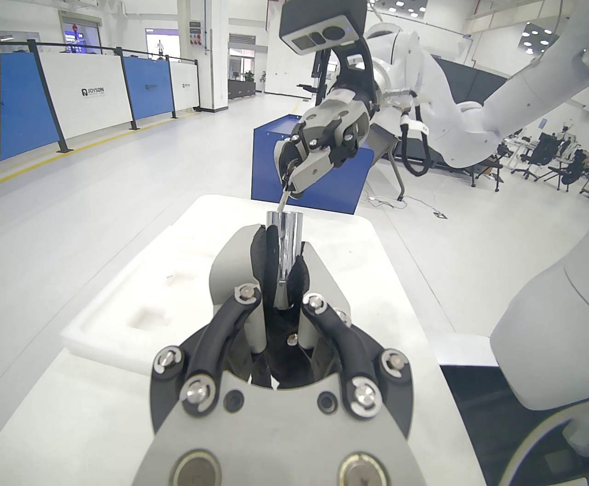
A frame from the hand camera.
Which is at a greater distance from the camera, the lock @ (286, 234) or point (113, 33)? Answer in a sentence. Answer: That would be point (113, 33).
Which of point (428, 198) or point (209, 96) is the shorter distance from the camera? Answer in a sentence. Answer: Pretty sure it's point (428, 198).
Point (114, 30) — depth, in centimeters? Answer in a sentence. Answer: I'd estimate 420cm.
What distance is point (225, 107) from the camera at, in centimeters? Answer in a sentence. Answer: It's about 612cm away.
